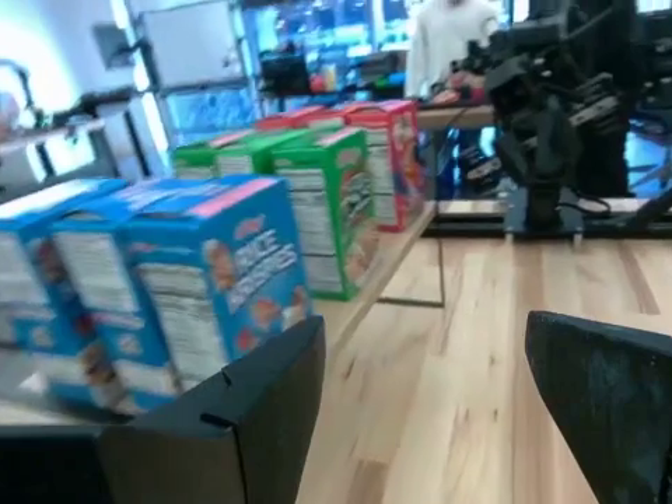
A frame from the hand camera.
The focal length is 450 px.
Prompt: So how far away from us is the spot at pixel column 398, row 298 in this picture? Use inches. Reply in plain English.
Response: Approximately 25.4 in.

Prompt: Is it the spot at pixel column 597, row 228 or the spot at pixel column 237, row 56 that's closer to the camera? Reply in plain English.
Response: Closer: the spot at pixel column 597, row 228

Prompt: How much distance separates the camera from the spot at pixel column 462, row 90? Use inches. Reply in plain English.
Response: Roughly 89.6 in from the viewpoint.

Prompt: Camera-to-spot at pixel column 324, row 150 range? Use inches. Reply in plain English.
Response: About 12.3 in.

